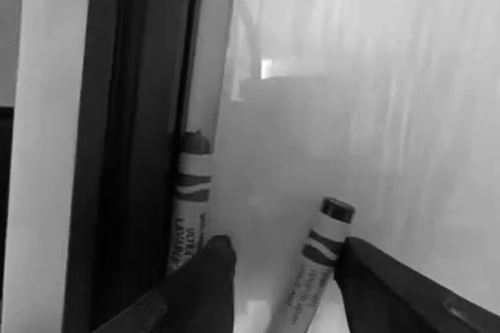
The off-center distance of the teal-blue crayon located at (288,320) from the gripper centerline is 1 mm to the left.
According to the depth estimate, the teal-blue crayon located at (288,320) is 100 mm from the camera.
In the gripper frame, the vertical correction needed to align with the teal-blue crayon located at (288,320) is 9 mm down.
